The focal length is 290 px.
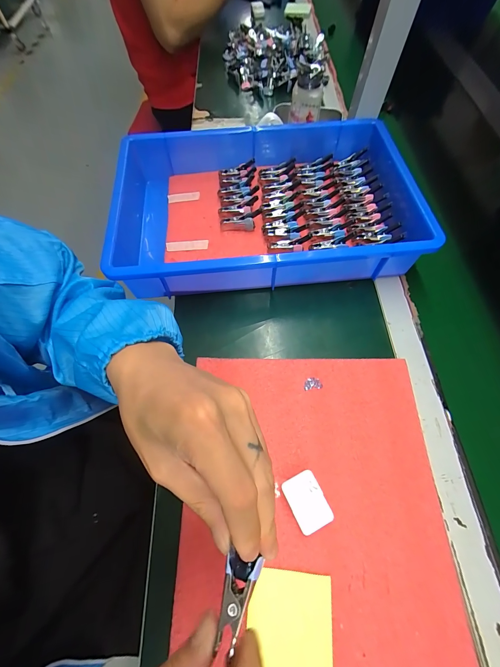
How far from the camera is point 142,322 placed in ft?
0.770

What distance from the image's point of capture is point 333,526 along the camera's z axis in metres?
0.293

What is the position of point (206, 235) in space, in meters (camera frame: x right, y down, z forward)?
(-0.070, -0.156, 0.462)

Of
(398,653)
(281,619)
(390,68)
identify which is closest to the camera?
(398,653)

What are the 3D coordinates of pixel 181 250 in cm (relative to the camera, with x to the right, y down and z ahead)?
(-10.6, -12.8, 44.5)

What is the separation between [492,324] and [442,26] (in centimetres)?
81.5

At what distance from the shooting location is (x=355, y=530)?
29.1 centimetres

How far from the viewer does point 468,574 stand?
28.1cm

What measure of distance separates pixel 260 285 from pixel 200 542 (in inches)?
12.43

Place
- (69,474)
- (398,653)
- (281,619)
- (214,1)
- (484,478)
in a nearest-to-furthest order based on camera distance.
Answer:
(398,653) → (281,619) → (69,474) → (484,478) → (214,1)

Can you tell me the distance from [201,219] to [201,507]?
1.399ft

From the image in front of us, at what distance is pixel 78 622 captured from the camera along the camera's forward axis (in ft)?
1.083

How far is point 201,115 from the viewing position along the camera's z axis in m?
0.635

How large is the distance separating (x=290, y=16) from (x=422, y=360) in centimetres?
104.4

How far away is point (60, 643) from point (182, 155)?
684 millimetres

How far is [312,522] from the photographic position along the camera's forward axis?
11.08 inches

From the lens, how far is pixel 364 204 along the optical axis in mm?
469

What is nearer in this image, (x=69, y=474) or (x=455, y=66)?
(x=69, y=474)

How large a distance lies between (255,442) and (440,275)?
57.5 cm

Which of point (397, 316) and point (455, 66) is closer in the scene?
point (397, 316)

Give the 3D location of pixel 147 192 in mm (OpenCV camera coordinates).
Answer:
(-190, -261, 536)

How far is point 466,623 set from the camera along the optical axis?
25.8cm

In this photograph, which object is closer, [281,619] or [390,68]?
[281,619]
